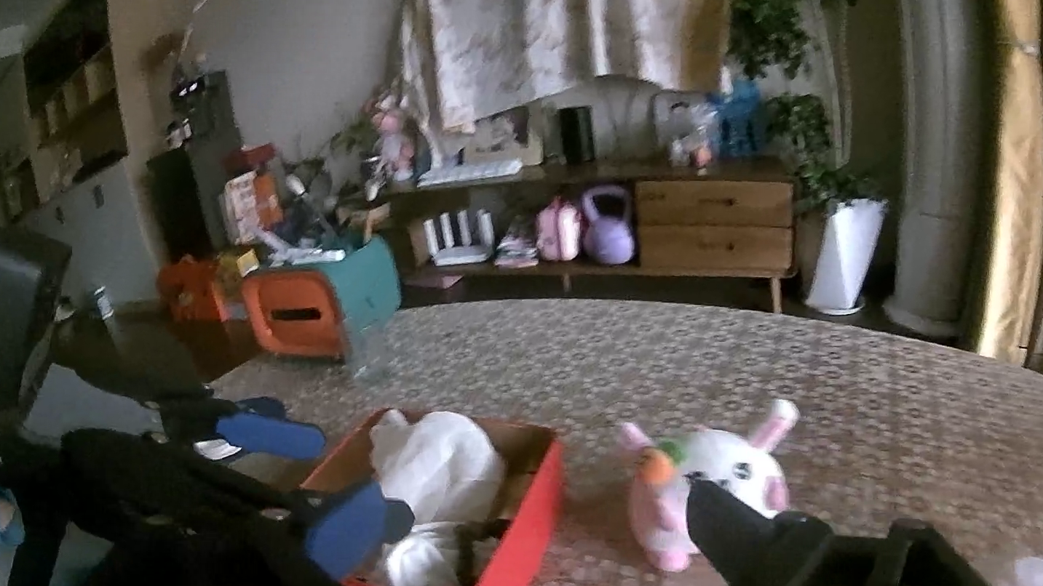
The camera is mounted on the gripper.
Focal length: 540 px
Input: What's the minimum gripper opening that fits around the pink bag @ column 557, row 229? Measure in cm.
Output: 14.8 centimeters.
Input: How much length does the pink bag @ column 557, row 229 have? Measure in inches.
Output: 8.4 inches.
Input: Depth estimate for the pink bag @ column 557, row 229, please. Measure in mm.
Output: 1762 millimeters.
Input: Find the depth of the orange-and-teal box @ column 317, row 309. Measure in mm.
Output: 655 millimeters.
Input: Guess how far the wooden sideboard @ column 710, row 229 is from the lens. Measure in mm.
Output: 1591 millimeters.
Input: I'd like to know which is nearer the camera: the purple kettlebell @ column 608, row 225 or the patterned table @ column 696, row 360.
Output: The patterned table.
